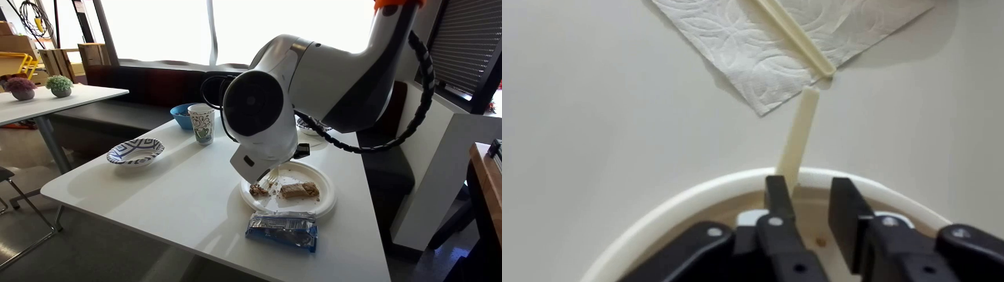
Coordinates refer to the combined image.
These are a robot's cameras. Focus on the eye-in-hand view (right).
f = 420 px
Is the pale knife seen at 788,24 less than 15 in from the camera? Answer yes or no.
yes
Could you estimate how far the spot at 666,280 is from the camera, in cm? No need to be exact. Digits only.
10
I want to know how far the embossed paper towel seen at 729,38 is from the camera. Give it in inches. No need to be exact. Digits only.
10
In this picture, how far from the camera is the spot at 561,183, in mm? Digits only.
191
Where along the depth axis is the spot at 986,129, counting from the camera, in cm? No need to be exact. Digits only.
27
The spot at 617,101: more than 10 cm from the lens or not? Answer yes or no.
yes
